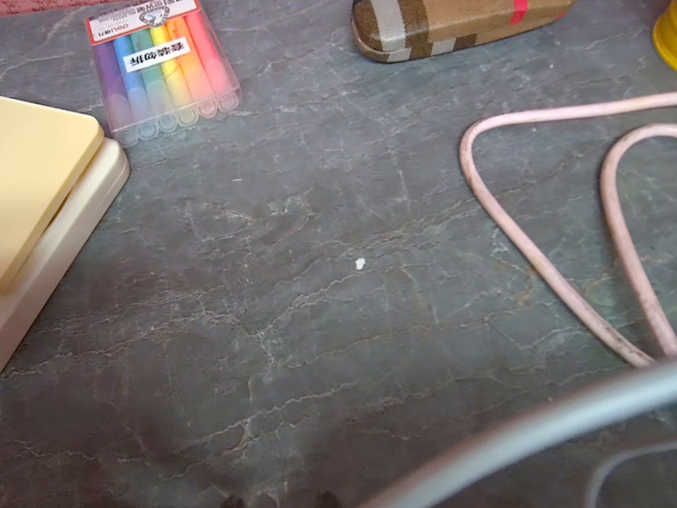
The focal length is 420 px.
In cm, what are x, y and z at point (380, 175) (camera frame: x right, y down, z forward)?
(2.5, -4.6, 28.6)

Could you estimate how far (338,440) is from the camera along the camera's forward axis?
20.3 centimetres

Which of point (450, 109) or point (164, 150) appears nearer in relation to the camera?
point (164, 150)

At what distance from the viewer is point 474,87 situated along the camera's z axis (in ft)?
1.080

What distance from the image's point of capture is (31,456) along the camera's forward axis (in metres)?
0.186

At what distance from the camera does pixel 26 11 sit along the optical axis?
0.395 m

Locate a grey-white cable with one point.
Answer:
(522, 423)

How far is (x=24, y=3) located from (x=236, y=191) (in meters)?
0.332

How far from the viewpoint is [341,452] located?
0.657ft

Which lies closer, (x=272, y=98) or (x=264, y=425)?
(x=264, y=425)

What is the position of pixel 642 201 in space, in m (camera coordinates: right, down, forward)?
(0.173, -0.027, 0.284)

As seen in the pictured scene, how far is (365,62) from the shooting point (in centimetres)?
34.0

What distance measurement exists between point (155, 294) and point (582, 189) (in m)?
0.262

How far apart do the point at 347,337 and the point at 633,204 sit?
18.5 centimetres

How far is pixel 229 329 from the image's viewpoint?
22.7cm

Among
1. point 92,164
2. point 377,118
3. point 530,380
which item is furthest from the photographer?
point 377,118

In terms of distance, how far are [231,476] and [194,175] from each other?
180 mm

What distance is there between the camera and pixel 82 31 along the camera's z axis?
1.157 ft
